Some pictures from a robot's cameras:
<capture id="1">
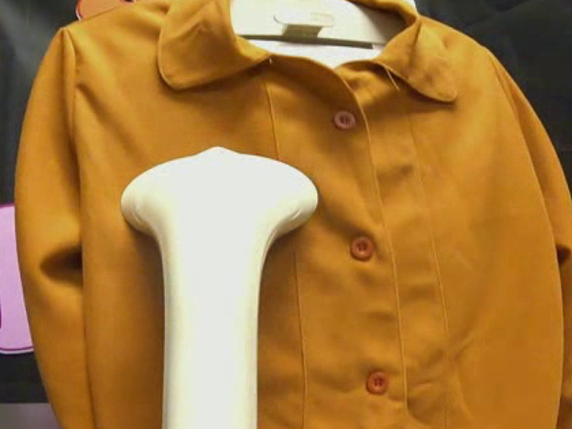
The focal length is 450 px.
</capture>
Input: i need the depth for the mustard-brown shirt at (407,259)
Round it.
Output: Maybe 29 cm.
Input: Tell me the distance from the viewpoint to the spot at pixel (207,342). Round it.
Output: Somewhere near 13 cm.
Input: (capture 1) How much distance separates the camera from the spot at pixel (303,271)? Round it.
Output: I'd say 27 cm.
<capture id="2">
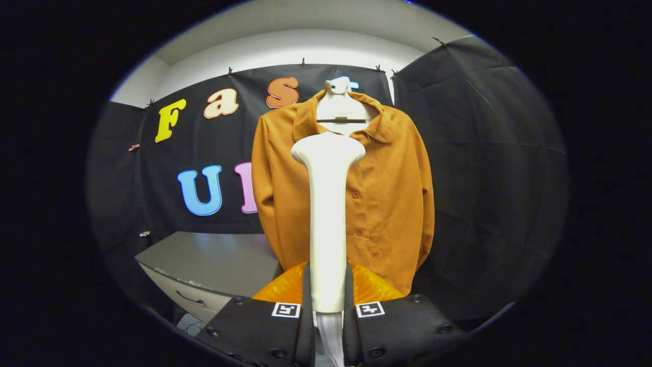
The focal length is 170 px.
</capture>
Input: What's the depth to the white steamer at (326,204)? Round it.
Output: About 14 cm.
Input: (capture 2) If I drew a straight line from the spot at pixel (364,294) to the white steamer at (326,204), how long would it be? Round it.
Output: That's roughly 9 cm.
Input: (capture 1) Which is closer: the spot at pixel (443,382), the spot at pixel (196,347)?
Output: Looks like the spot at pixel (196,347).
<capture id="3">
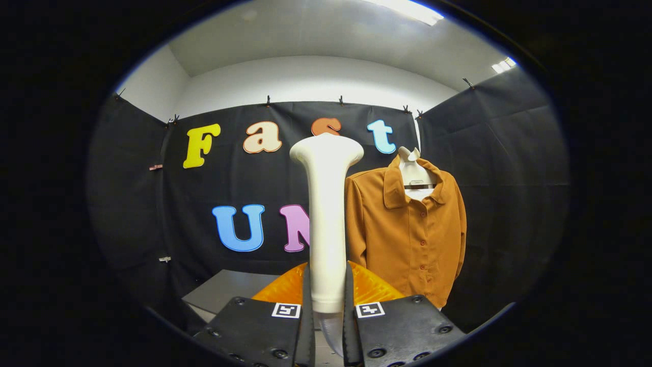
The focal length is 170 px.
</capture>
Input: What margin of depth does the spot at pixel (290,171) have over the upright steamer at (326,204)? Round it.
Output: Around 76 cm, I think.
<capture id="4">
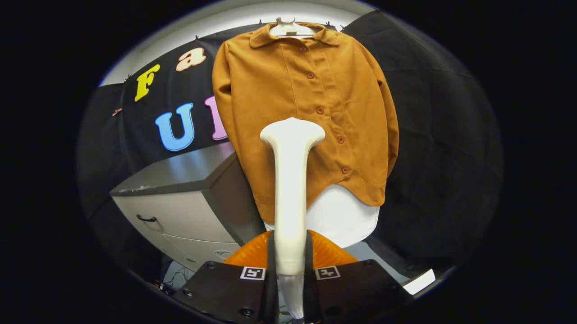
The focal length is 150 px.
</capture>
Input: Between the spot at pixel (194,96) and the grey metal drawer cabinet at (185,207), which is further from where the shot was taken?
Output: I'd go with the spot at pixel (194,96).
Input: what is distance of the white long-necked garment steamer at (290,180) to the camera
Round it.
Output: Approximately 14 cm.
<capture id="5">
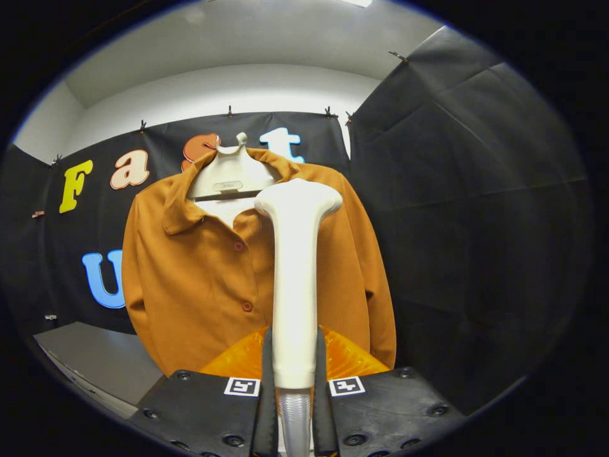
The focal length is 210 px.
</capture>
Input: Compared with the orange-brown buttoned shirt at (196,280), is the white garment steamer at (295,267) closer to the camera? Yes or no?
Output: yes
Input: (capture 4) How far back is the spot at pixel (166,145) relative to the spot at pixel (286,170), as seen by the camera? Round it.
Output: Around 54 cm, I think.
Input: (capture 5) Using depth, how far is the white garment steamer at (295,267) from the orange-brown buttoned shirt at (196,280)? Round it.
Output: Somewhere around 20 cm.
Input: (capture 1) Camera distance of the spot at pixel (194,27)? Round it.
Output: That's 29 cm.
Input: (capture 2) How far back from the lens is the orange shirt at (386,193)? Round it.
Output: It's 36 cm away.
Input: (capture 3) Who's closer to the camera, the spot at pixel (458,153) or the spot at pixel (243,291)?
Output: The spot at pixel (243,291) is closer.
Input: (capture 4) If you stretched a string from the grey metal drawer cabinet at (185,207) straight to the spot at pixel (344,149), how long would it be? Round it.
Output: approx 35 cm
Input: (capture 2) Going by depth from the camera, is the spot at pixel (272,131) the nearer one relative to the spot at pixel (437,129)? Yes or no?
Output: yes
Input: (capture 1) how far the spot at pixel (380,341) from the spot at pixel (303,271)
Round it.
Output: About 7 cm.
